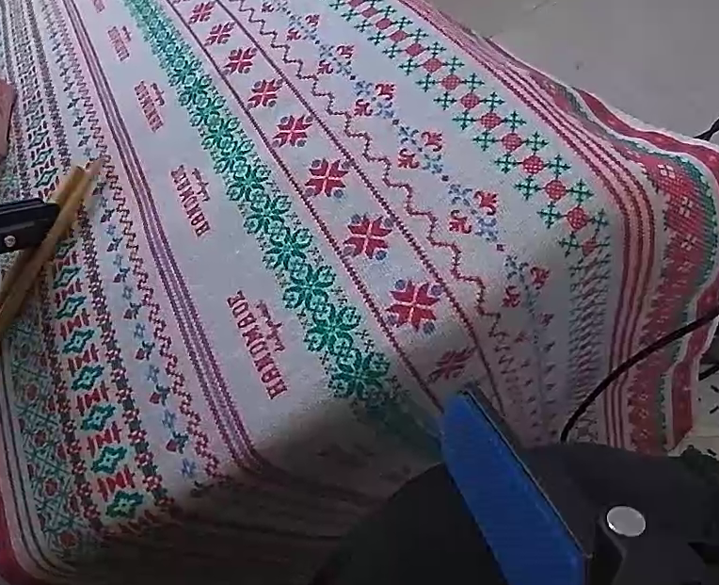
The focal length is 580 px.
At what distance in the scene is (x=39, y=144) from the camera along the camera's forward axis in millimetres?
279

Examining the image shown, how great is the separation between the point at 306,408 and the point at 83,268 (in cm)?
12.5

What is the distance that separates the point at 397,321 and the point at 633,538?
0.362 feet

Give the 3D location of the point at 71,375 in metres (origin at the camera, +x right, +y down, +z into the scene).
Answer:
(-0.112, 0.035, 0.207)

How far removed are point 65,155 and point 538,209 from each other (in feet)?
0.76

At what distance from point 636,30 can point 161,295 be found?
0.50m

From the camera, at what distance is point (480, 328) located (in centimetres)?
17.3

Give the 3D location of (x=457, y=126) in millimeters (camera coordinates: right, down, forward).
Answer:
(35, -54, 190)

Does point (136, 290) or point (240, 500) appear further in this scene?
point (136, 290)

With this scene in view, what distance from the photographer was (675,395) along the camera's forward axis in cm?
30.8

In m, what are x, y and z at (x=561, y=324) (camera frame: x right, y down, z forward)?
(0.071, 0.012, 0.194)

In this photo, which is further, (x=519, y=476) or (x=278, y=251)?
(x=278, y=251)

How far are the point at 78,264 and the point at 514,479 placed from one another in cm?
21.1

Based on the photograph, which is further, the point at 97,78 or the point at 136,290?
the point at 97,78

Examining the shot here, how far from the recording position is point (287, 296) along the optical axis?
0.622 feet

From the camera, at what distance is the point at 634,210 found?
0.17m

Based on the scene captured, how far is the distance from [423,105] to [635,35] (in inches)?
16.14

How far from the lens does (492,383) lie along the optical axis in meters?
0.20

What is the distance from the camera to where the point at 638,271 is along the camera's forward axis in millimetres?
187

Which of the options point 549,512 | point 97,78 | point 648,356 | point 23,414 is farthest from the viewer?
point 97,78

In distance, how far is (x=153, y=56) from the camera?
0.884ft

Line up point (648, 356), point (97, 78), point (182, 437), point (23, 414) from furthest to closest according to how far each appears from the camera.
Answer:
1. point (97, 78)
2. point (648, 356)
3. point (23, 414)
4. point (182, 437)

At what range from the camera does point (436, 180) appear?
18.6 cm
